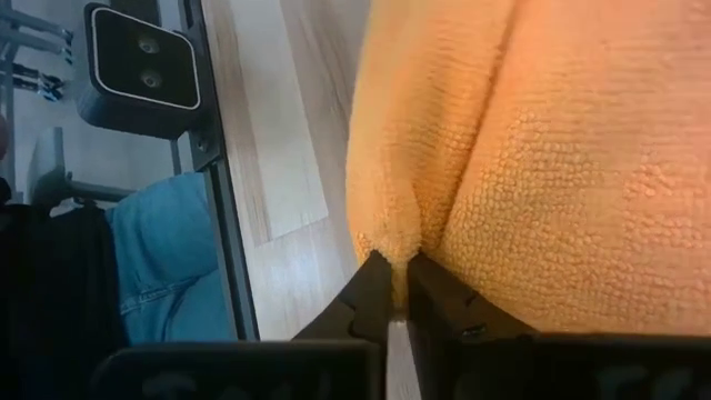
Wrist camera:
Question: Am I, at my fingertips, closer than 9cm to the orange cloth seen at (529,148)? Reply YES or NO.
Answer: YES.

